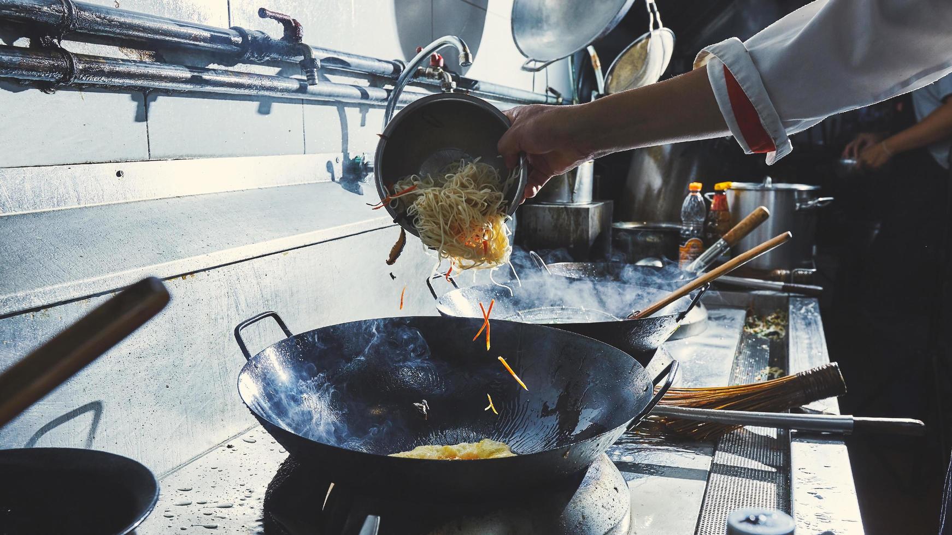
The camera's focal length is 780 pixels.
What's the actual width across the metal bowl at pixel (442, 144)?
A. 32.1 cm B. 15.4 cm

B. 15.4 cm

